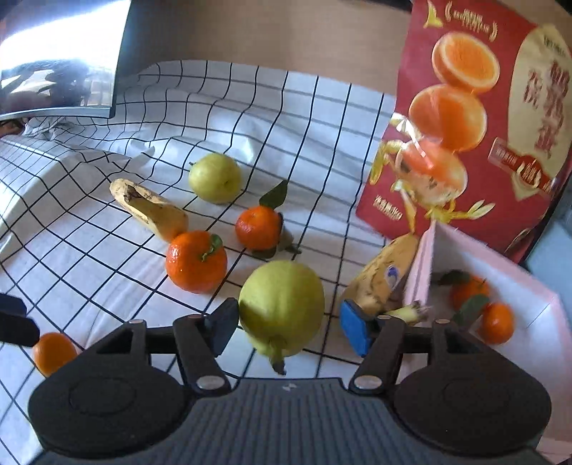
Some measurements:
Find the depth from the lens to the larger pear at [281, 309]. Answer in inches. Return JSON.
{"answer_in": 4.7}
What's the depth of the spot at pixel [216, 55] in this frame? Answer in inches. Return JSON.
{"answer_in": 13.3}
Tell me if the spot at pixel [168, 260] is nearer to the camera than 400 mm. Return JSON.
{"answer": true}
